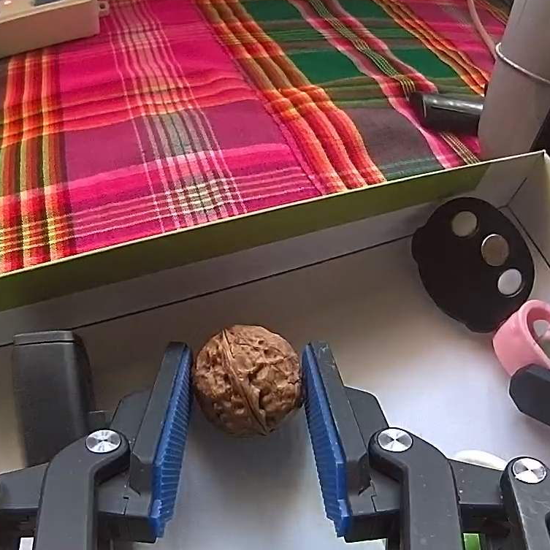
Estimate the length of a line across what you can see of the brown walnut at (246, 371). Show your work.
Real size ≈ 2.9 cm
Opposite edges: (243, 325), (251, 436)
Size in the image = √((251 − 243)² + (436 − 325)²) = 111 px
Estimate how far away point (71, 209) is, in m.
0.160
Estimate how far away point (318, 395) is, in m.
0.095
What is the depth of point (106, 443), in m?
0.078
